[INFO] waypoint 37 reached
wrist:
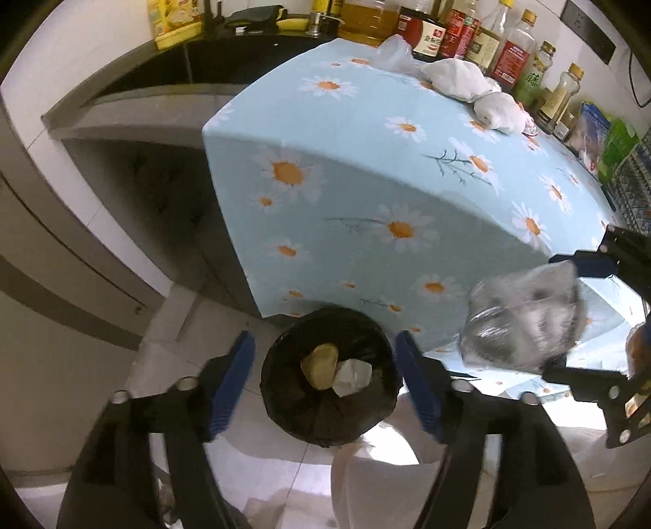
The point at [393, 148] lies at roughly seventeen centimetres from the camera.
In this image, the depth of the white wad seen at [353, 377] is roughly forty-seven centimetres.
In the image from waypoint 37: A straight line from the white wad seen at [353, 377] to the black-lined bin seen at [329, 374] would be five centimetres long.
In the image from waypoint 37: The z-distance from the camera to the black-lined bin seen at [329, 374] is forty-eight centimetres.
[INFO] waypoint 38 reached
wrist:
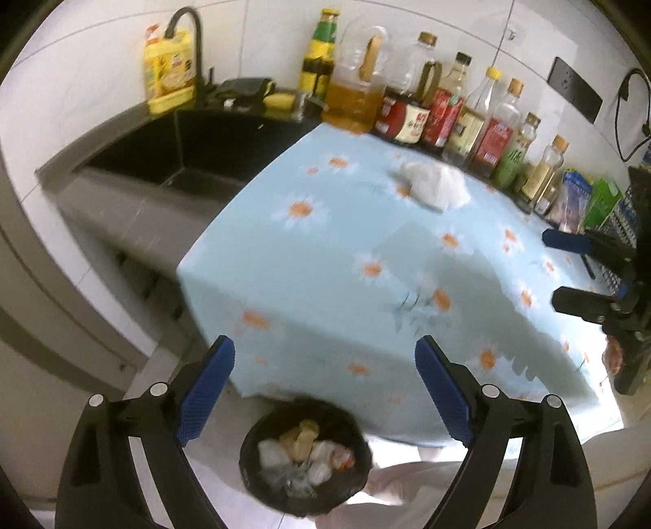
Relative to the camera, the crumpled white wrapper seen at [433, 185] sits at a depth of twenty-nine centimetres.
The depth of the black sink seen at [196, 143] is fifty-three centimetres.
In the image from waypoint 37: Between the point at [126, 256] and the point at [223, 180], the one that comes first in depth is the point at [223, 180].
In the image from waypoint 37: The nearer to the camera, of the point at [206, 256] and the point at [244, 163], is the point at [244, 163].
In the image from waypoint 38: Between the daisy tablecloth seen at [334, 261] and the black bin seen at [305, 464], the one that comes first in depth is the daisy tablecloth.
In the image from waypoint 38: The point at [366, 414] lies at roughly thirty-seven centimetres from the camera.
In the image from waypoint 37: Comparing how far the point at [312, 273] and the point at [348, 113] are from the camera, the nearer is the point at [348, 113].
